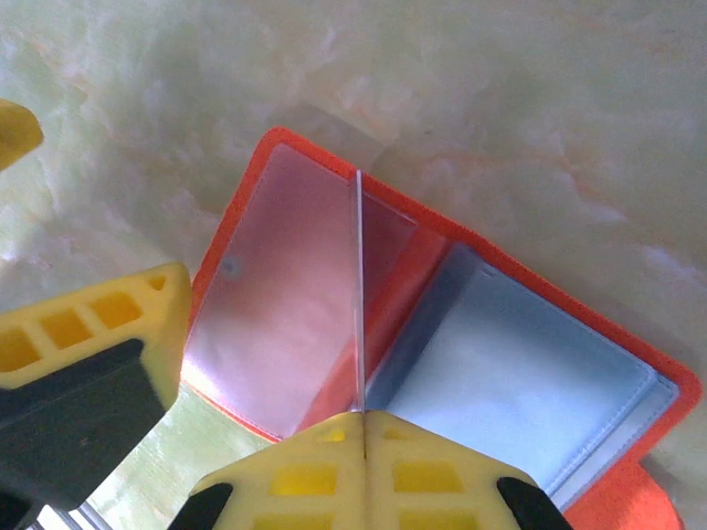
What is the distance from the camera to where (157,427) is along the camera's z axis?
210mm

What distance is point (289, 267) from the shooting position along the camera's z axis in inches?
6.08

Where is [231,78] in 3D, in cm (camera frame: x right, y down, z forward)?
(-4.8, -7.1, 16.3)

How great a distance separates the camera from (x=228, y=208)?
17.1 cm

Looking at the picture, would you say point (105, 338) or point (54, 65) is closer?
point (105, 338)

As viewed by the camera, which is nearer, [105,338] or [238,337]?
[105,338]

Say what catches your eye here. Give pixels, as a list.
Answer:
- credit card (359, 287)

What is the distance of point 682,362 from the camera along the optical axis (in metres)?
0.116

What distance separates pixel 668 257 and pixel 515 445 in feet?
0.225

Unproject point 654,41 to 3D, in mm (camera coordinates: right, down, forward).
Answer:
(76, -57, 109)

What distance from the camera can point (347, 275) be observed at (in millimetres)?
145

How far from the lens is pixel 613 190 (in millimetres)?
117

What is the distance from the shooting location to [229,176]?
0.556 feet

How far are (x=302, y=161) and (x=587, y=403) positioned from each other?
115 millimetres

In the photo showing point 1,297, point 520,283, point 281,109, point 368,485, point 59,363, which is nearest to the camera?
point 368,485

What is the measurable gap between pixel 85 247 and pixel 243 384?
4.43 inches

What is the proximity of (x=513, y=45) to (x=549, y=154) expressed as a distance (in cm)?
3.3

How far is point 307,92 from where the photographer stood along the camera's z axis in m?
0.151
